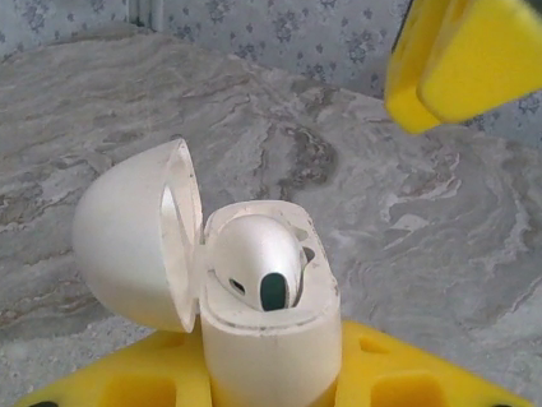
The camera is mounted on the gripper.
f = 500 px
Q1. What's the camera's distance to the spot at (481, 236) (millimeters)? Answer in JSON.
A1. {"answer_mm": 430}

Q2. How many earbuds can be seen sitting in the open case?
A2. One earbud can be seen in the case.

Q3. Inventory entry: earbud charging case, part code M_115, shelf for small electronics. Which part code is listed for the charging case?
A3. The listed part code is M_115.

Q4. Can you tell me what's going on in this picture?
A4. A small white earbud case stands open with an earbud inside, near yellow gripper parts and on a grey marbled surface.

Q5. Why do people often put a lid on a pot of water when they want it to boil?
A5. A lid keeps the heat in, so the water boils sooner.

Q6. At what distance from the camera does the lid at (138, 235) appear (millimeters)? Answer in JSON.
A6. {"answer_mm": 63}

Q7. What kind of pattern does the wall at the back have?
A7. Small bluish-grey flowers

